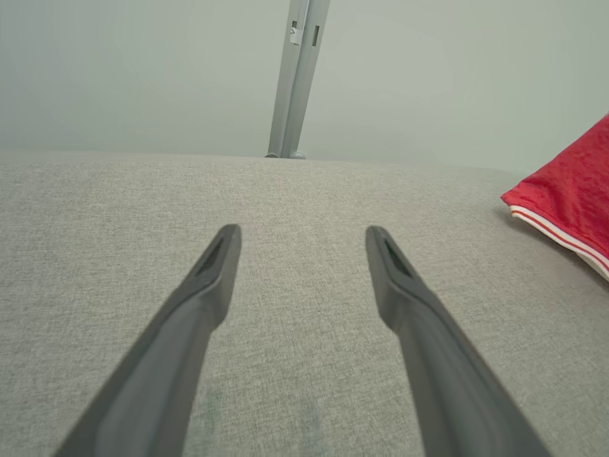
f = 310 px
Q: Which has more distance from the camera: the white-striped hem at column 583, row 254 or the surface at column 476, row 172? Reply in plain English.
A: The surface at column 476, row 172 sits farther back.
Q: please estimate depth for the surface at column 205, row 79
Measure in millimeters. Reply in plain English.
A: 563 millimetres from the camera.
Q: which of the surface at column 488, row 233 and the surface at column 396, row 429 does the camera see from farther away
Reply in plain English.
A: The surface at column 488, row 233 is more distant.
Q: I want to know how far the surface at column 140, row 364 is from the camera. Measure in millimeters. Reply in plain English.
A: 60 millimetres.
Q: Which is further into the scene, the surface at column 150, row 436 or the surface at column 138, row 54? Reply in plain English.
A: The surface at column 138, row 54 is farther.
Q: In the actual world, the surface at column 488, row 233 is how far from the white-striped hem at column 583, row 254, in millimeters? Reply in plain English.
A: About 96 millimetres, straight-line.
